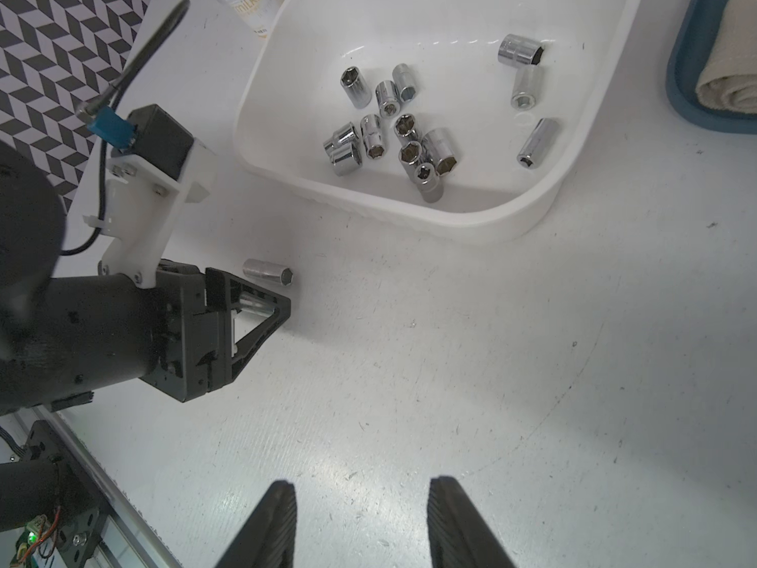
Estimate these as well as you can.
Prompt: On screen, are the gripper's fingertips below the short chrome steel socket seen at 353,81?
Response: Yes.

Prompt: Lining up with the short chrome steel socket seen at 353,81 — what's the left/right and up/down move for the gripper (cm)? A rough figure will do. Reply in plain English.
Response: Slide 1 cm right and 11 cm up.

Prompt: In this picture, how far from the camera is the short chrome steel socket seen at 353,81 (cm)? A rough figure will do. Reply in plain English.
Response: I'd say 27 cm.

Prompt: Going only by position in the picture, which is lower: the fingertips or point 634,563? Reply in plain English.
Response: Point 634,563 is lower in the picture.

